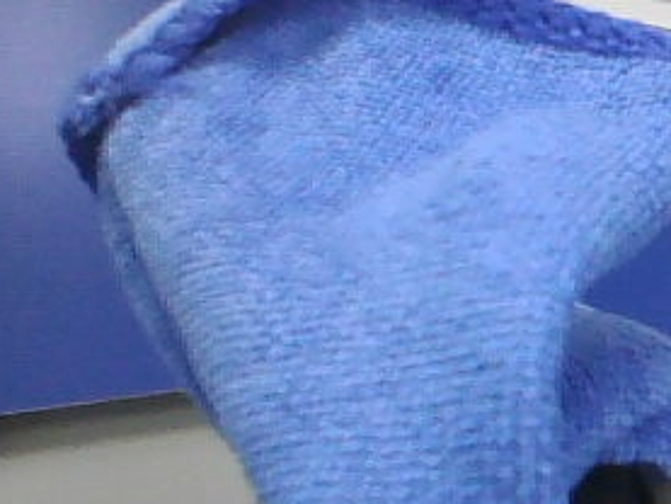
distance from camera to the surface at (628,214)? Roughly is fine.
111 mm
Estimate depth: the blue cloth near (405,318). Roughly is fine. Answer "absent" if you can't see it.
97 mm
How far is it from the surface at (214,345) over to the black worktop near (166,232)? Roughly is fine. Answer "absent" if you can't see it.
absent
Quick one: depth of the surface at (444,231)? Roughly is fine.
105 mm
